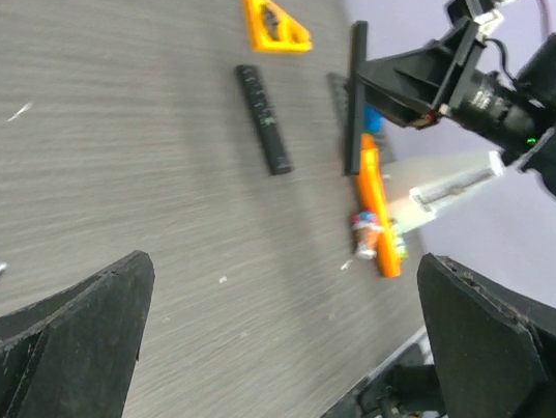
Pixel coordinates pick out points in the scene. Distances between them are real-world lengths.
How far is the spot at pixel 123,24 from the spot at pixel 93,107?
114 millimeters
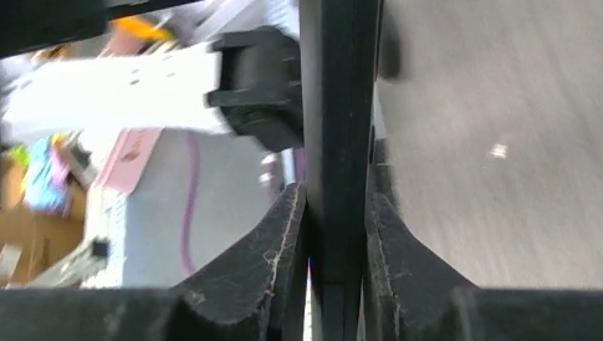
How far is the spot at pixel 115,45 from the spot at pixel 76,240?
2058 millimeters
